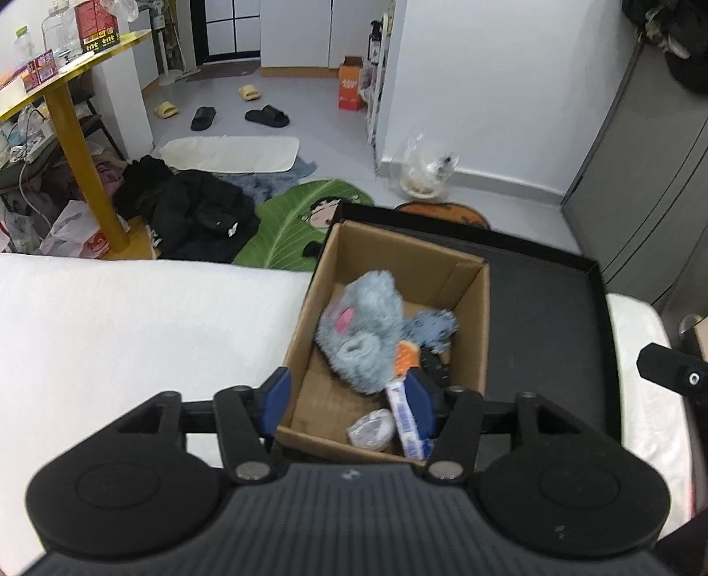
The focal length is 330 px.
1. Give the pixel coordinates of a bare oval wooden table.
I'd need a view that shows the bare oval wooden table, and this one doesn't.
2. Q: distance between the point at 312,506 and the grey plush toy at pixel 361,329?
Around 0.200 meters, point to point.
3. Please compute the straight-line distance between the point at 238,216 and the point at 305,277.
They're about 0.606 meters apart.
